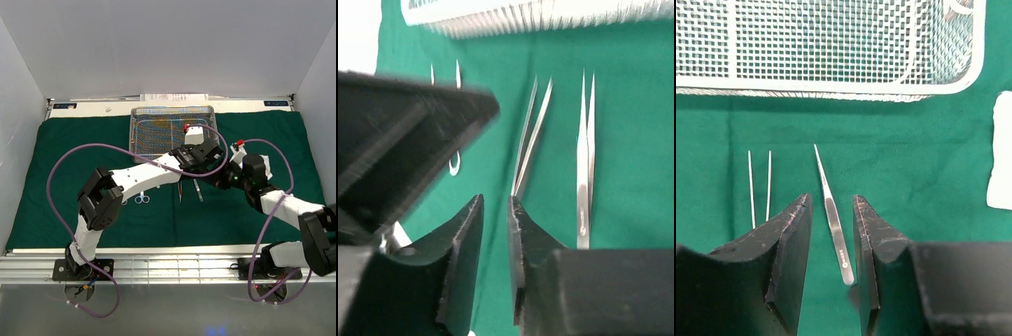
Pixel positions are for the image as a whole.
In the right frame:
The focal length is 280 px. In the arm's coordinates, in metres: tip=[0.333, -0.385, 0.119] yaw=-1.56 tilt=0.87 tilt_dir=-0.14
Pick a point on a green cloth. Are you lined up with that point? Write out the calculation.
Green cloth: at (917, 175)
Where the gripper would land if lowered vertically: (816, 186)
Error right in the image ~ 0.094 m
Error up in the image ~ 0.010 m
Image right, in the arm's axes = (cos(yaw), sin(yaw)) = (cos(-1.56), sin(-1.56)) = (0.011, -1.000)
Image up, in the arm's axes = (-sin(yaw), cos(yaw)) = (1.000, 0.011)
Move = error right * image right + error up * image up = 0.094 * (0.011, -1.000) + 0.010 * (1.000, 0.011) = (0.011, -0.094) m
Goal = tip + move = (0.333, -0.385) + (0.011, -0.094) = (0.344, -0.479) m
Length of the move = sqrt(0.011**2 + (-0.094)**2) = 0.095 m
Lined up (within 0.02 m)? 0.095 >= 0.02, so no
